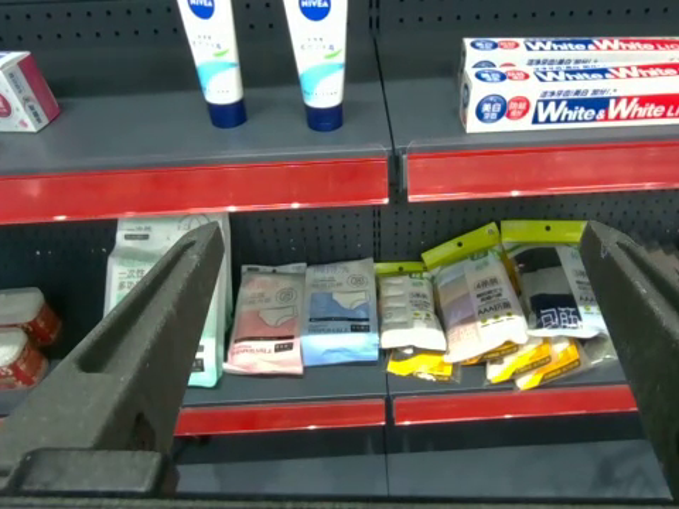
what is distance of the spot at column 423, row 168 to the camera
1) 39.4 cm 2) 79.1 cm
1
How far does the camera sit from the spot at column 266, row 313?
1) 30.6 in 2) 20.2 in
1
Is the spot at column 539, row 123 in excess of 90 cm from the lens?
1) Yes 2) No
2
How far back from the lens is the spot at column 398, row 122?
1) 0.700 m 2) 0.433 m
2
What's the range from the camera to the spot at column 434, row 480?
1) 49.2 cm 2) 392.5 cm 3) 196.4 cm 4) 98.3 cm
4
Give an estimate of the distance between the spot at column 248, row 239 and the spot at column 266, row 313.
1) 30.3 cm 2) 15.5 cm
2
